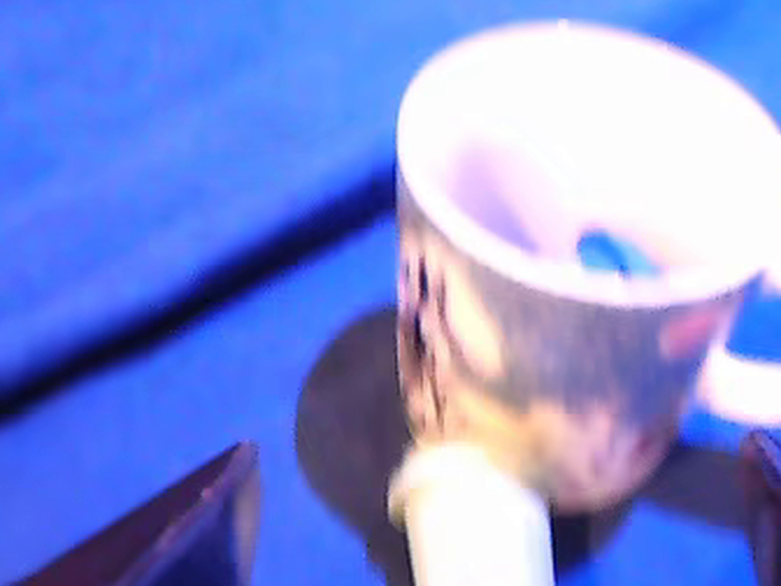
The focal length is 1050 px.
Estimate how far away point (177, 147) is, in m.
0.31
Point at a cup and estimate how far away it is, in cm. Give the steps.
Pixel: (547, 133)
Edges: (642, 36), (642, 480)
Span in the image = 480 − 36 = 444 px
Real span ≈ 10.3 cm
Distance = focal length × real span ÷ span in the image = 1050 × 10.3 ÷ 444 = 24.4 cm
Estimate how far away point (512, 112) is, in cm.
24.6
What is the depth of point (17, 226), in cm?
28.6
